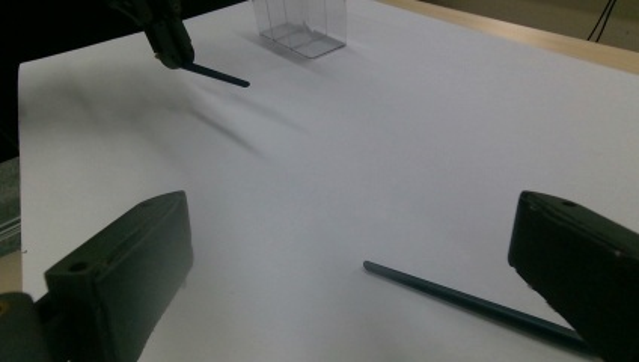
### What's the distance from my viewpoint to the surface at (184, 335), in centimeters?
16.9

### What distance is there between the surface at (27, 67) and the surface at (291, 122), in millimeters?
438

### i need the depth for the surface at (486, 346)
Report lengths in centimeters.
15.1

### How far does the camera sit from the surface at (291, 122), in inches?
11.7

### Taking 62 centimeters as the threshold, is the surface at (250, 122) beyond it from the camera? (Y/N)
N.

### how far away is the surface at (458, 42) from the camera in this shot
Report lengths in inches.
15.1

